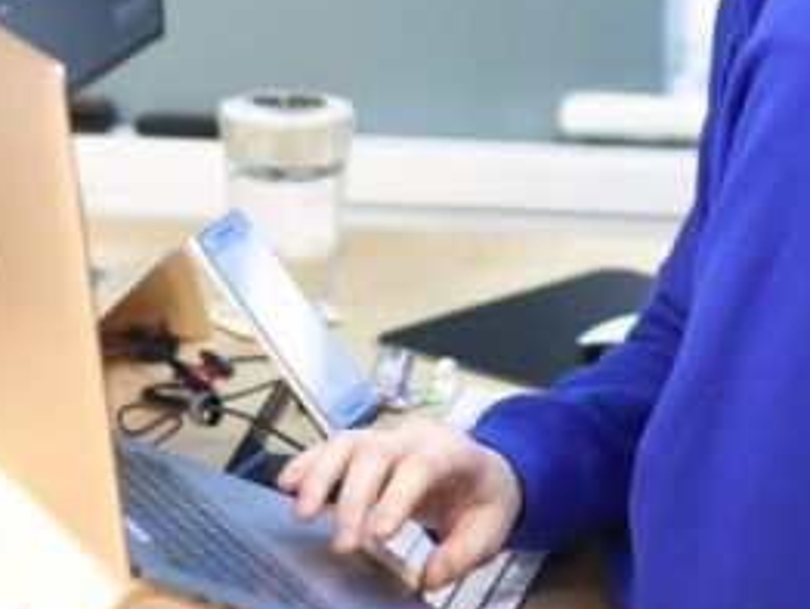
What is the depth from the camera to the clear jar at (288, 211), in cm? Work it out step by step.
Opposite edges: (344, 97), (325, 318)
True size parallel to the image plane ≈ 17.1 cm
Size in pixels = √((344 - 325)² + (318 - 97)²) = 222 px
Focal length ≈ 2950 px
Distance = focal length × true size / size in pixels = 2950 × 17.1 / 222 = 227.2 cm
